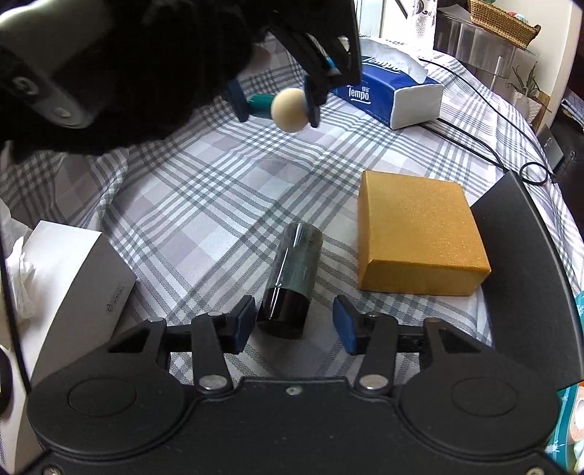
Q: Looking at this photo, is point (249, 122) or point (450, 158) farther from where the picture was taken? Return JSON.
A: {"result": "point (249, 122)"}
Q: If I'm looking through this camera, how far away is point (349, 373) in cm? Return JSON.
A: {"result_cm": 13.9}
Q: For the log: distance between point (249, 122) and point (481, 209) in cm? Return JSON.
A: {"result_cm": 28.1}
Q: How far into the scene is point (400, 358), counting from the camera in cm? Return JSON.
A: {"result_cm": 14.2}
Q: Say the depth of point (481, 209). Measure in cm. Return JSON.
A: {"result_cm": 18.6}
Q: depth from camera for point (325, 204)
Measure in cm. Return JSON.
A: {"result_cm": 22.5}
Q: More than 8.1cm between the camera and point (149, 269)? Return JSON.
A: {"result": true}
